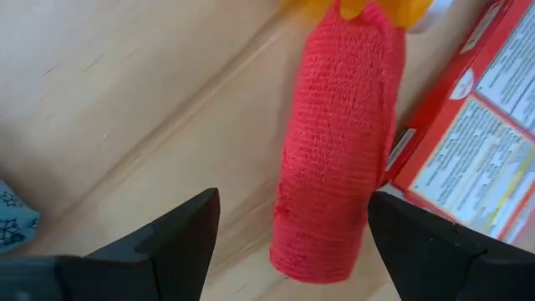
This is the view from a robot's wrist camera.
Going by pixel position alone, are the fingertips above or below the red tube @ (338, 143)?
The fingertips appear below the red tube @ (338, 143) in the picture.
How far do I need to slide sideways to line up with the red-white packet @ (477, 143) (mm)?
91 millimeters right, roughly.
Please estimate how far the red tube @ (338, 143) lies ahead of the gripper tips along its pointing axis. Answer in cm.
Close to 0.6 centimeters.
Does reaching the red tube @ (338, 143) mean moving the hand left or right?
Hmm, right.
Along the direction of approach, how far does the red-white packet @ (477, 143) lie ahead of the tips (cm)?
It's 2.9 centimeters.
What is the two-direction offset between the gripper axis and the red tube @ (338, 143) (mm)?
It's 17 millimeters right and 22 millimeters up.
